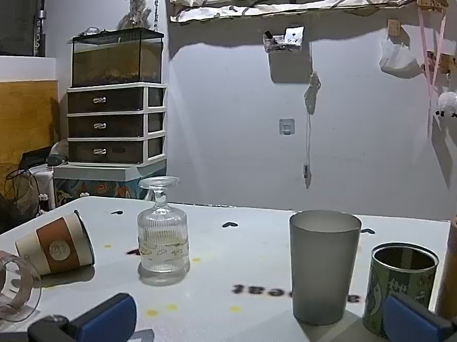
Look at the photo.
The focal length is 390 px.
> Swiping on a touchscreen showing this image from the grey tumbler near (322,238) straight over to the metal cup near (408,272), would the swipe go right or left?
right
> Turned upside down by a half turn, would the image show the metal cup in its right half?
no
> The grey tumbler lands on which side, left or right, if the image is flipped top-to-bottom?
right
